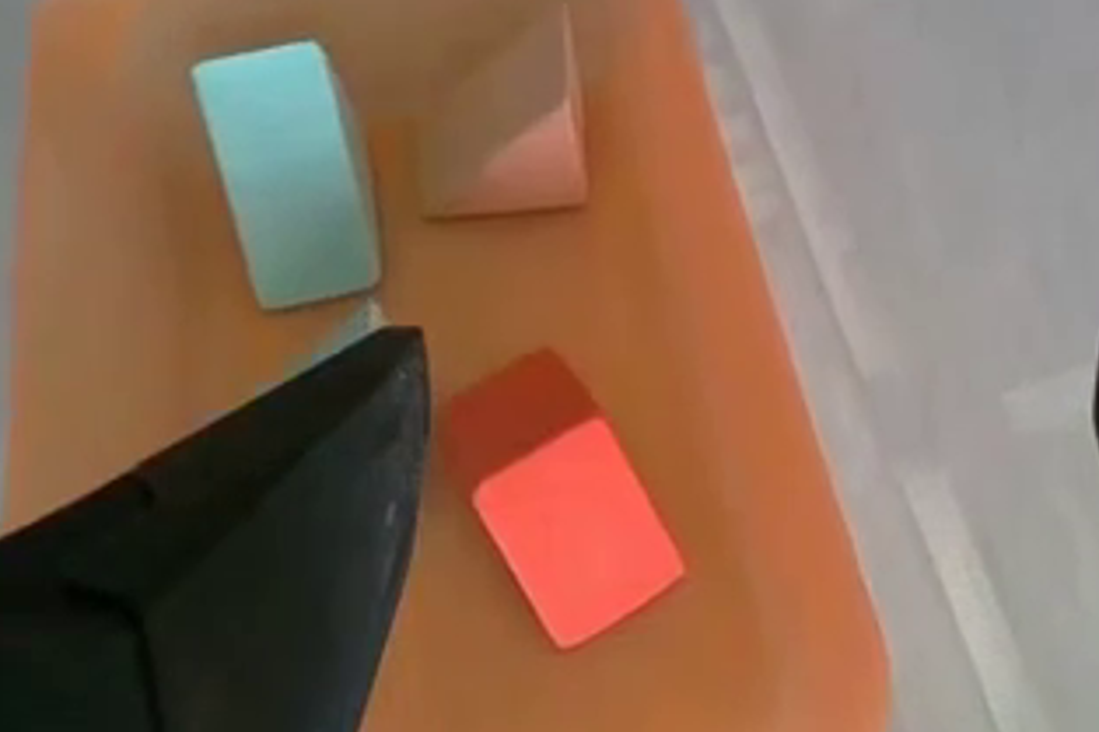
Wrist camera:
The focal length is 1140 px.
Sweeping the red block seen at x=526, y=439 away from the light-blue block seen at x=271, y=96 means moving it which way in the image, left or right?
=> right
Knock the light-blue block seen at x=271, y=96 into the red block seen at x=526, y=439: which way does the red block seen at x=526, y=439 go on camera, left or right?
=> right
